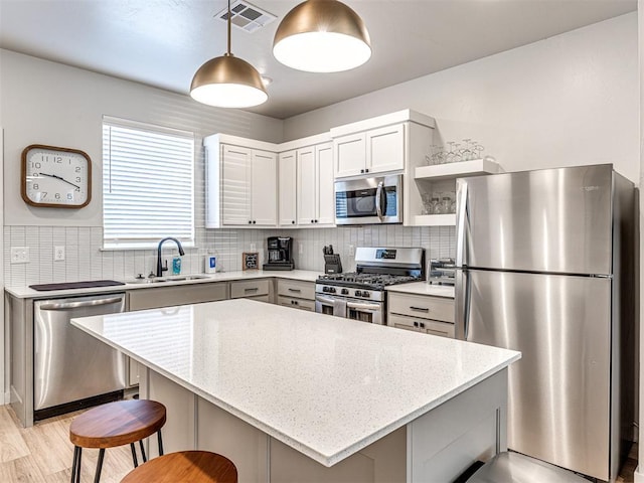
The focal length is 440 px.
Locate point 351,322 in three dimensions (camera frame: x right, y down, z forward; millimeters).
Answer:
(143, 390, 2102)

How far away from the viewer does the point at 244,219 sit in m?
4.54

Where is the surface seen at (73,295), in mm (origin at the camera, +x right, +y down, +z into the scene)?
(-1803, 391, 3174)

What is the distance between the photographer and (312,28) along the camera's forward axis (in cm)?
141

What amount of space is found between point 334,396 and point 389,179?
109 inches

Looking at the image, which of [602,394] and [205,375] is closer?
[205,375]

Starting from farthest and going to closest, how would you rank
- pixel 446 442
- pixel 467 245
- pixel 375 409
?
pixel 467 245
pixel 446 442
pixel 375 409

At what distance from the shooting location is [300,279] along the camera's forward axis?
4121mm

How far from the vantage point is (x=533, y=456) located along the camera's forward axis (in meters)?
2.47

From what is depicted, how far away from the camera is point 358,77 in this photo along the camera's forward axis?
12.9 feet

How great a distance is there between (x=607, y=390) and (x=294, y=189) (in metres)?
3.30

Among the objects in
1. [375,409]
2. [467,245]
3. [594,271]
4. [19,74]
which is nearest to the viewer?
[375,409]

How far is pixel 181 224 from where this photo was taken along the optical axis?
4395mm

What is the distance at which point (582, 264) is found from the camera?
89.7 inches

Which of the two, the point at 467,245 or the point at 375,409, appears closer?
the point at 375,409

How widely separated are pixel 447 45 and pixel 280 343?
270 cm

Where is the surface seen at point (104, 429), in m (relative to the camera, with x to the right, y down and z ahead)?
(-0.79, 0.68, 1.59)

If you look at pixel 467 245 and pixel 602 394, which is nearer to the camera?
pixel 602 394

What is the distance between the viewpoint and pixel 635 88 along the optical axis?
279 centimetres

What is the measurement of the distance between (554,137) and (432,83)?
3.95 ft

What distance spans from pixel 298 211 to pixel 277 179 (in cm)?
49

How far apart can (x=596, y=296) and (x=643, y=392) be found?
549 mm

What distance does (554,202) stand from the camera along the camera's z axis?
7.75 feet
